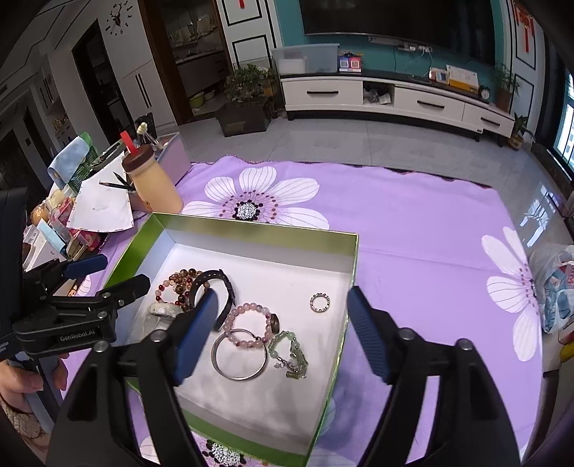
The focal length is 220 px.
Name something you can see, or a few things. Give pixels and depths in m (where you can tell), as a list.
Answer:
- plastic bag (556, 284)
- cloth (431, 234): 0.266 m
- pink bead bracelet (248, 325)
- brown lid (139, 158): 0.282 m
- black watch (224, 284)
- small ring (320, 303)

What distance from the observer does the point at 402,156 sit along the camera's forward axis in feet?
3.785

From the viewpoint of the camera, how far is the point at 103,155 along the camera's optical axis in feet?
1.427

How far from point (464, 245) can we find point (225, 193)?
0.413 m

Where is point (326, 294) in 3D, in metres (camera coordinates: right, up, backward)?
(0.048, -0.068, -0.240)

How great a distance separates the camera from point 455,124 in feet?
3.849

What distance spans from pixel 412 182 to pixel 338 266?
0.233m

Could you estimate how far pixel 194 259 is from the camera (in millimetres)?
303

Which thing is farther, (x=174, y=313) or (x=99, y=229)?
(x=99, y=229)

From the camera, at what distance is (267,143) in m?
1.447

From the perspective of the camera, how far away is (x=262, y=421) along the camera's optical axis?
0.518ft

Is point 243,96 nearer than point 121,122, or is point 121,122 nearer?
point 243,96

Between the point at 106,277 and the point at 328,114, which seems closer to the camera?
the point at 106,277

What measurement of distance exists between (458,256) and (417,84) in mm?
1556

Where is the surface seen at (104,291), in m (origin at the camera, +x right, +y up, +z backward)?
(-0.128, -0.041, -0.116)

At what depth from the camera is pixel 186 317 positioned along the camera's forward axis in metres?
0.084

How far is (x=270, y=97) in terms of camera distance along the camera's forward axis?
157.5 centimetres
